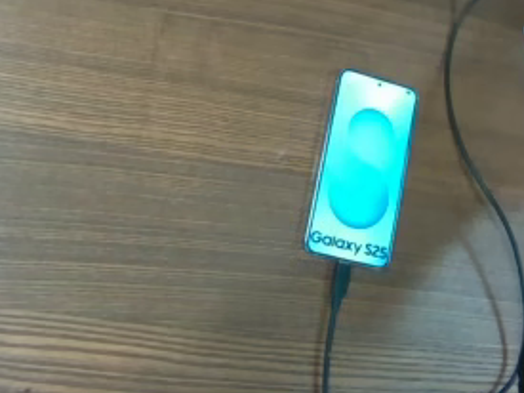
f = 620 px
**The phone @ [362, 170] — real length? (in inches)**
5.6 in

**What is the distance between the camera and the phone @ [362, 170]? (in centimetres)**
48.2 cm

